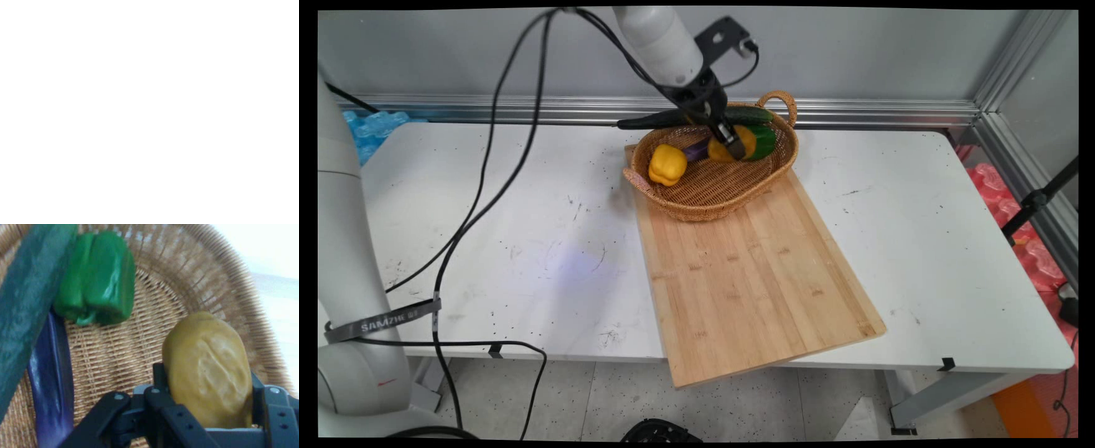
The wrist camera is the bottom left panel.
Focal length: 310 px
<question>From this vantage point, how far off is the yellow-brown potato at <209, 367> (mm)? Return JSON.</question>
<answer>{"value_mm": 145}</answer>
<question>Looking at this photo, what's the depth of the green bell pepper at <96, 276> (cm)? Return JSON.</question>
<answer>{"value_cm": 27}</answer>
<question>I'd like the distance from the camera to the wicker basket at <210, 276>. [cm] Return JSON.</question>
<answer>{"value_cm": 30}</answer>
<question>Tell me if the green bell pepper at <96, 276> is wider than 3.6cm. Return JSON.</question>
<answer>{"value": true}</answer>
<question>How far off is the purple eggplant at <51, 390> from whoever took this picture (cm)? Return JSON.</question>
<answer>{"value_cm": 28}</answer>
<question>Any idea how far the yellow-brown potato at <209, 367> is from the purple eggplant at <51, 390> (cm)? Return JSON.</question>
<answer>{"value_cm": 18}</answer>
